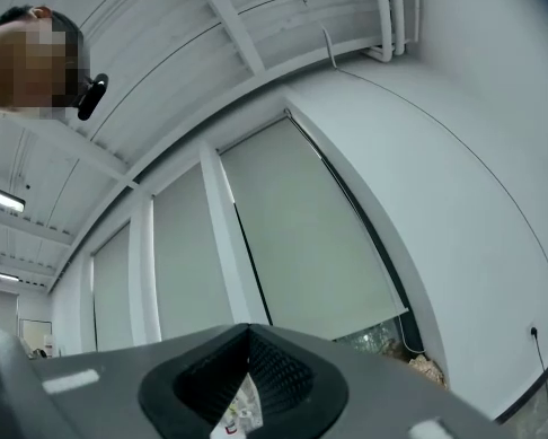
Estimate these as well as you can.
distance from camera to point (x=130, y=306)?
about 93.5 centimetres

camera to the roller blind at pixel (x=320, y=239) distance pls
about 98.2 centimetres

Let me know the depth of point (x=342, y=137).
about 92.2 centimetres

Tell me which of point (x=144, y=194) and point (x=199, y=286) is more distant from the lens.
point (x=144, y=194)

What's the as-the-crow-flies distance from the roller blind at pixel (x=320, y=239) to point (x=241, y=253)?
about 46.7 centimetres

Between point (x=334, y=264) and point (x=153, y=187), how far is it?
about 177.4 centimetres

